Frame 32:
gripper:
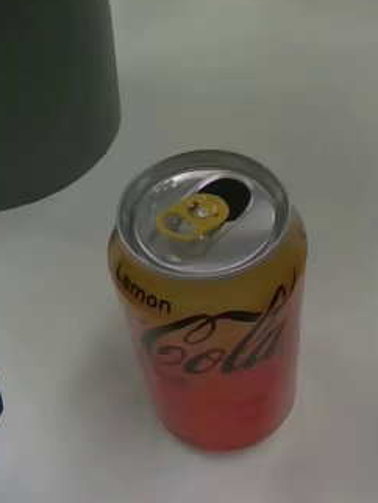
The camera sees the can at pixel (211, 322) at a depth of 186 mm.
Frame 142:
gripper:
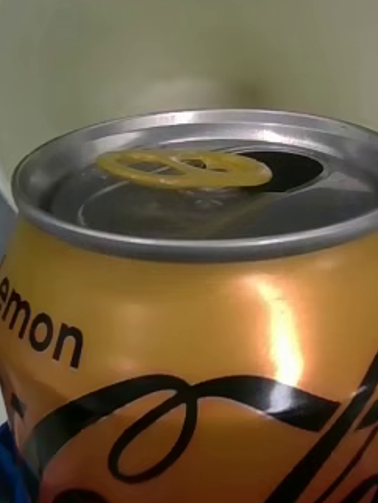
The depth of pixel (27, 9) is 304 mm.
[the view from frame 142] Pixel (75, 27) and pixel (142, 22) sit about 51 mm from each other.
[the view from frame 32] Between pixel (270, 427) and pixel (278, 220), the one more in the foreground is pixel (278, 220).
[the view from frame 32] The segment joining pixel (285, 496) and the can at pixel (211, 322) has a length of 115 mm.
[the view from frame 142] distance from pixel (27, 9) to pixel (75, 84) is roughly 68 mm
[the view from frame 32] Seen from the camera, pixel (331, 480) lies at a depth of 263 mm.
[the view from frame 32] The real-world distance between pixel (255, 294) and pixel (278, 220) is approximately 24 mm.
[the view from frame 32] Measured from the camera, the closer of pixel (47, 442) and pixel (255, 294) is pixel (255, 294).
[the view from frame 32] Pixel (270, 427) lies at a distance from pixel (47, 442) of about 100 mm.
